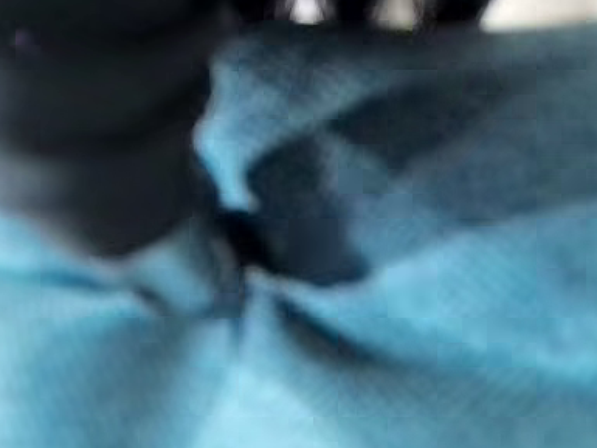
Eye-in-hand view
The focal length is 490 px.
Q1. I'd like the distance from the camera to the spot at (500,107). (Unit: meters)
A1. The depth is 0.10m.

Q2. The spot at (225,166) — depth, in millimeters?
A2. About 106mm from the camera.

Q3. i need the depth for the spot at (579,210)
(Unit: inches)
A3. 4in or so.

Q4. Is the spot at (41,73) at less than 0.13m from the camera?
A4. Yes.

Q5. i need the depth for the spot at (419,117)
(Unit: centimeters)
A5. Looks like 10cm.

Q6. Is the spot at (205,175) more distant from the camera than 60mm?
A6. Yes.

